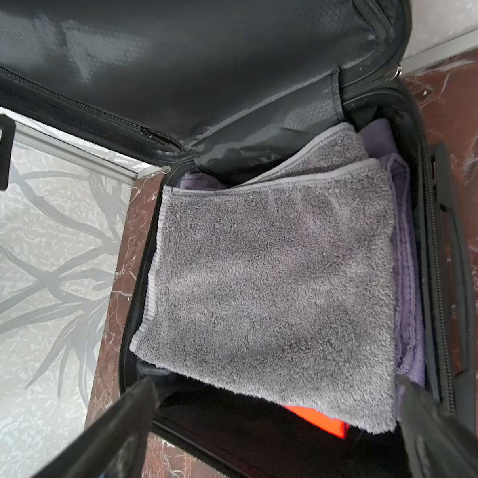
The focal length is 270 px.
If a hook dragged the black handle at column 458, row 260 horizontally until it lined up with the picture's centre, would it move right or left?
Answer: left
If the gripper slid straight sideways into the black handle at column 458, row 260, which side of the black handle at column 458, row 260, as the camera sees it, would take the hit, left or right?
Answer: left
